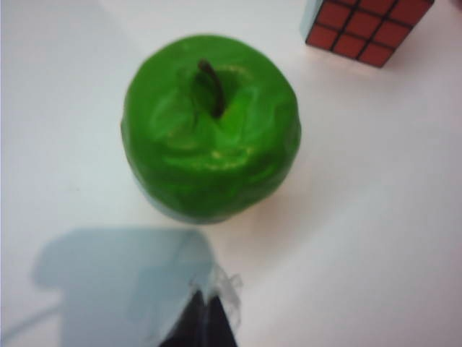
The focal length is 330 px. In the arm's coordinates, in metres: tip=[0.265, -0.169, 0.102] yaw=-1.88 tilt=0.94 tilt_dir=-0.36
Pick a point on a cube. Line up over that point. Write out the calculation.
Cube: at (363, 30)
Going straight down, the gripper lands at: (206, 314)
Error right in the picture ≈ 0.089 m
Error up in the picture ≈ 0.166 m
Picture right, in the arm's axes = (cos(yaw), sin(yaw)) = (cos(-1.88), sin(-1.88)) = (-0.304, -0.953)
Picture up, in the arm's axes = (-sin(yaw), cos(yaw)) = (0.953, -0.304)
Move = error right × picture right + error up × picture up = 0.089 × (-0.304, -0.953) + 0.166 × (0.953, -0.304) = (0.131, -0.135) m
Target = tip + move = (0.265, -0.169) + (0.131, -0.135) = (0.396, -0.304) m
Length of the move = √(0.131² + (-0.135)²) = 0.188 m
Already lined up (within 0.02 m)? 0.188 ≥ 0.02, so no
